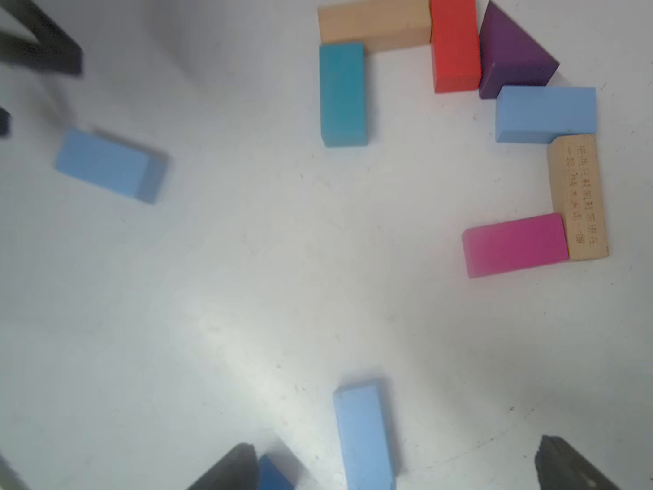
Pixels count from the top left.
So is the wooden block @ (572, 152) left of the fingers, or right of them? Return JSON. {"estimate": "right"}
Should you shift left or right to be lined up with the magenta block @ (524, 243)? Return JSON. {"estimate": "right"}
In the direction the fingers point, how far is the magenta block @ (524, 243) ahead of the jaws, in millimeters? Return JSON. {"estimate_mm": 105}
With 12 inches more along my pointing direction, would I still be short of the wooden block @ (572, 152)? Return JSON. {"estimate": false}
